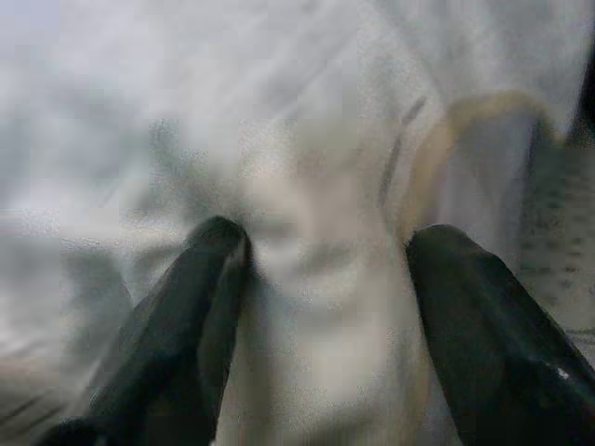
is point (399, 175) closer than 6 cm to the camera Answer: no
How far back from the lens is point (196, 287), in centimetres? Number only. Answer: 6.5
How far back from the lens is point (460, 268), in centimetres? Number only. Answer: 7.2
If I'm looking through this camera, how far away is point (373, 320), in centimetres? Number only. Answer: 7.9
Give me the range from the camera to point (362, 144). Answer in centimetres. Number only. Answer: 8.9
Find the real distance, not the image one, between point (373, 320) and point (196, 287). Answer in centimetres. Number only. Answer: 3.7
